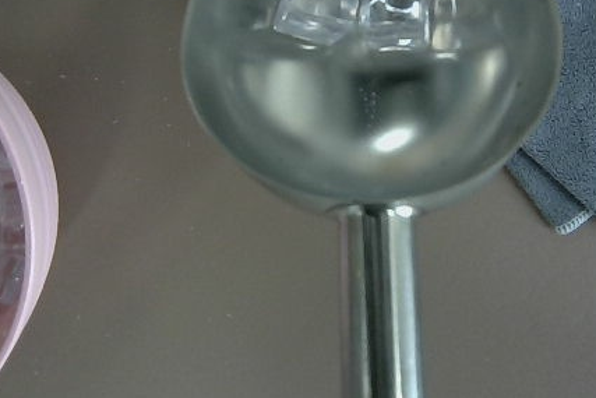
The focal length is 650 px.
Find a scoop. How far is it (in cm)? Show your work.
Location: (367, 134)
Edge pixels: (184, 49), (509, 154)
Size in the image = sqrt((509 - 184)^2 + (154 - 49)^2) = 342 px
Physical size ≈ 7.4 cm
Distance = focal length * physical size / size in the image = 650 * 7.4 / 342 = 14.1 cm
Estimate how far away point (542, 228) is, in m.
0.344
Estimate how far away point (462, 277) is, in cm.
34.7
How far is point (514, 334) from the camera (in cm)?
35.0
